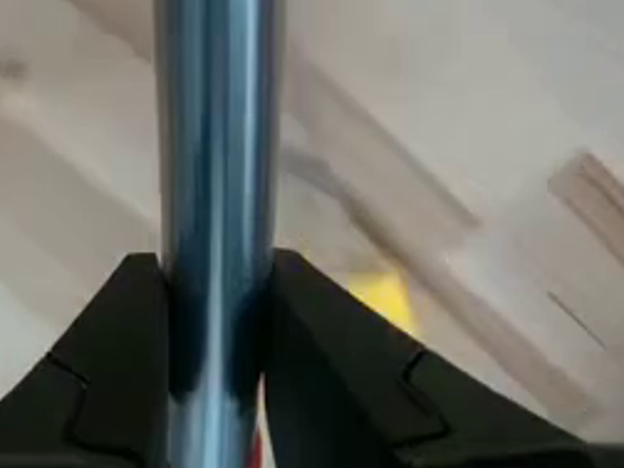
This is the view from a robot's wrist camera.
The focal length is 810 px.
**Between the red-handled steel utensil at pixel (206, 43) and point (315, 45), which is at greater depth?**
point (315, 45)

**Give me the range from the camera to point (521, 73). I need it in centimeters.**
19 cm

**How far away from the viewer does point (100, 308) sit in centimeters?**
9 cm

**At what distance from the camera does point (461, 298) appear in centimeters?**
22 cm

**From the camera's point of view, which is nearer: point (209, 194) or point (65, 236)?**
point (209, 194)

